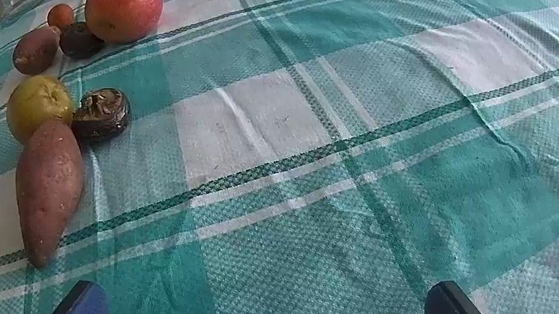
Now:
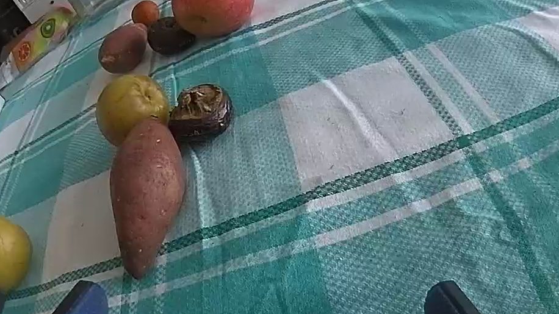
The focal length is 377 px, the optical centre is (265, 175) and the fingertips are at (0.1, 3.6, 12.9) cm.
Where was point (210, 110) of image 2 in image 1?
[109, 112]
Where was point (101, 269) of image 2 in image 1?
[7, 261]
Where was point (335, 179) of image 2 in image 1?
[219, 178]
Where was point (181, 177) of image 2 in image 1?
[80, 174]
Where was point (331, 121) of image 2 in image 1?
[219, 126]
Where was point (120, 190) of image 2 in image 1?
[24, 185]
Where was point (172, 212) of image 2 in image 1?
[70, 206]
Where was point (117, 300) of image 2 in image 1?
[21, 290]
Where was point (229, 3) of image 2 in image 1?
[137, 11]
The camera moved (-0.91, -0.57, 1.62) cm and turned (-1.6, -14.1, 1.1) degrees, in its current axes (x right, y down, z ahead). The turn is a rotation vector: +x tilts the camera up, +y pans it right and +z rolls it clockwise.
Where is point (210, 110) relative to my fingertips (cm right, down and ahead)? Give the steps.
Same point in image 1: (109, 112)
Lens distortion: too large to triangulate
Depth ≈ 20.6 cm
Right of the camera ≈ -3.1 cm
Down from the camera ≈ -3.7 cm
Offset = (right, down, depth) − fingertips = (-3.1, -3.7, 20.6) − (0.1, 3.6, 12.9) = (-3.2, -7.3, 7.7) cm
Would the fingertips close on that exact spot? no
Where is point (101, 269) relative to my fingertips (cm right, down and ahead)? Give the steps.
Same point in image 1: (7, 261)
Lens distortion: too large to triangulate
Depth ≈ 18.9 cm
Right of the camera ≈ -9.0 cm
Down from the camera ≈ 5.2 cm
Offset = (right, down, depth) − fingertips = (-9.0, 5.2, 18.9) − (0.1, 3.6, 12.9) = (-9.1, 1.6, 6.0) cm
Would the fingertips close on that exact spot? no
